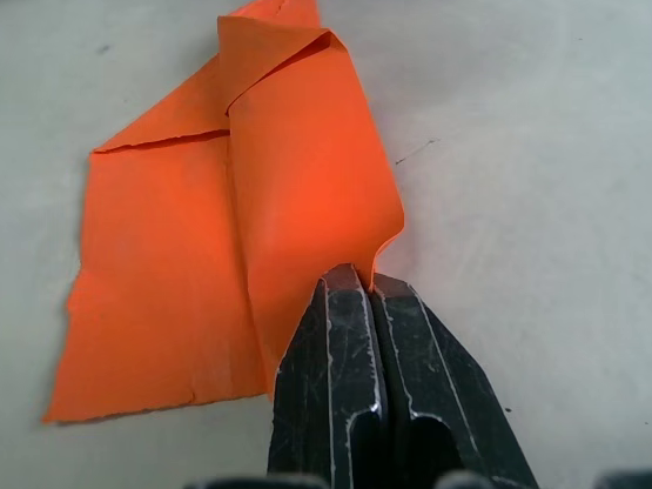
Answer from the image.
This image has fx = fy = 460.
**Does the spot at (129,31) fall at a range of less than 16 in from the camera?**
yes

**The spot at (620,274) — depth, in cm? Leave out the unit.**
10.1

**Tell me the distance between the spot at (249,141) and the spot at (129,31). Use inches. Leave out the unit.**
3.5

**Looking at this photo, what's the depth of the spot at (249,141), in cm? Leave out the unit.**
12.1

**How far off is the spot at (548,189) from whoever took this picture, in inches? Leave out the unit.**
4.5

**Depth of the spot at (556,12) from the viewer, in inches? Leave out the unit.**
5.5

